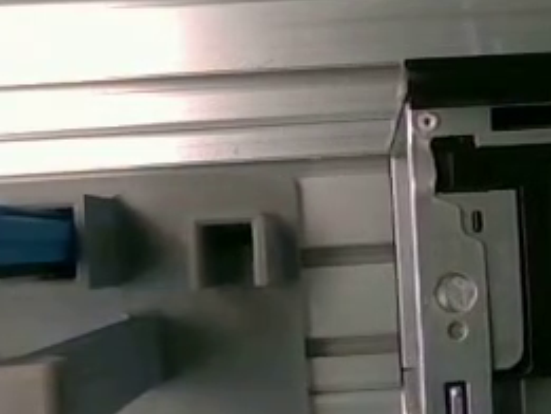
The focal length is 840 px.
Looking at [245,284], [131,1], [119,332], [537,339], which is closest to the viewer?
[537,339]

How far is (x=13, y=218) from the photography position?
0.287m

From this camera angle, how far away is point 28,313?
0.374 meters

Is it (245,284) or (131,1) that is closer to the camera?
(245,284)

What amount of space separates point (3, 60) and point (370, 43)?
0.533ft

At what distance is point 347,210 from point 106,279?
0.105 meters

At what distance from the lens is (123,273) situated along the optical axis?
0.371 metres

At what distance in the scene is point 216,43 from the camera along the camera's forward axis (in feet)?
1.232

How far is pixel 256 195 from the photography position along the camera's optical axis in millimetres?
368

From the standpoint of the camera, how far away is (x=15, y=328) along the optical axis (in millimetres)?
375

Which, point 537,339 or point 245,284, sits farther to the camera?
point 245,284

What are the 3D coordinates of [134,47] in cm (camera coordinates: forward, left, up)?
(38.0, 6.1, 7.0)

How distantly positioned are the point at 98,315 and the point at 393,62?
0.554 feet

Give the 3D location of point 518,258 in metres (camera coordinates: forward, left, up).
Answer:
(0.195, -0.058, -0.012)

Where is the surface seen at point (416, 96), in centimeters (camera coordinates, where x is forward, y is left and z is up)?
(19.7, -3.4, 2.6)

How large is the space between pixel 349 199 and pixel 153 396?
0.120 metres

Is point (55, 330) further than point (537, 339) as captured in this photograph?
Yes

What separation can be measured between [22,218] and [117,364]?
0.061 metres

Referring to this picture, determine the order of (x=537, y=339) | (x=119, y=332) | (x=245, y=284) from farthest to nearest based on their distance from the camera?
1. (x=245, y=284)
2. (x=119, y=332)
3. (x=537, y=339)

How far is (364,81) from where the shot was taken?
367 millimetres

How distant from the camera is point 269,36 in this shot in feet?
1.223

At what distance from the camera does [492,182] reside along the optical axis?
197 millimetres

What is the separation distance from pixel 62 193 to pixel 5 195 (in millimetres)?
25
